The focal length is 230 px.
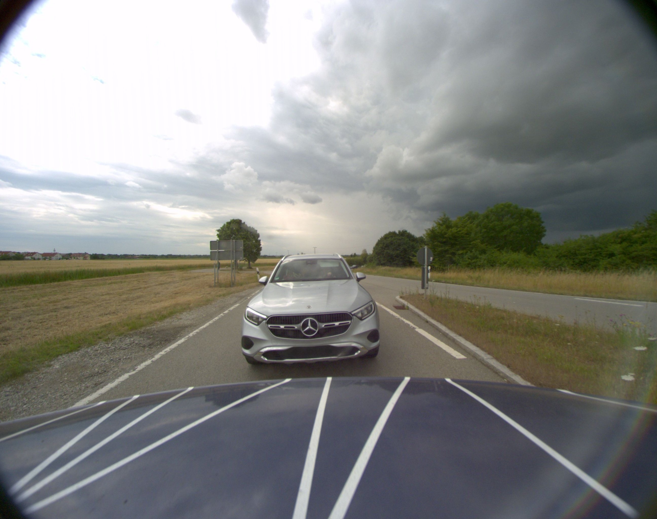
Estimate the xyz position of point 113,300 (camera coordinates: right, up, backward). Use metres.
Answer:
(-9.96, -1.78, -10.60)

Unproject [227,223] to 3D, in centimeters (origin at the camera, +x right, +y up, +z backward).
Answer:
(-1690, 635, -3798)

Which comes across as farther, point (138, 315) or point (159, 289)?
point (159, 289)

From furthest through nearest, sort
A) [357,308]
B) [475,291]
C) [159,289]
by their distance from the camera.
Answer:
[159,289] > [475,291] > [357,308]

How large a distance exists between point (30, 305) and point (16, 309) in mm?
749

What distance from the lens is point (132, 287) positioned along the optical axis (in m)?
14.7

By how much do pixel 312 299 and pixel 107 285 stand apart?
62.7ft

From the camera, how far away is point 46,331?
6.00m

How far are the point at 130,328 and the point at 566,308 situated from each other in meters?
12.4

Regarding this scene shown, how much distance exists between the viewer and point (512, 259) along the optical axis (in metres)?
19.7

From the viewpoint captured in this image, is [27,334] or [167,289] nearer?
[27,334]

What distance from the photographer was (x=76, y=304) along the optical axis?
9454mm

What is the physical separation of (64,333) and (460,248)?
28096mm

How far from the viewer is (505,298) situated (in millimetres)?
9153

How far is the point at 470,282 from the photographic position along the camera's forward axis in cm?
1569

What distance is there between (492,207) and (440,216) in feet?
23.8

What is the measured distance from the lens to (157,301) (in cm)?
1025

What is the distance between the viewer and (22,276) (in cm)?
1603

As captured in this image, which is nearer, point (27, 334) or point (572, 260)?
point (27, 334)

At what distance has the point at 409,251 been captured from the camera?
4069 cm

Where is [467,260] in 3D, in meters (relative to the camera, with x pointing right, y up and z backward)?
(12.74, 0.17, -21.37)

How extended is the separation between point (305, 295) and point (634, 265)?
24.2 m

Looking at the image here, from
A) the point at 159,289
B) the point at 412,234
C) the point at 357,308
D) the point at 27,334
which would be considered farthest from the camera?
the point at 412,234
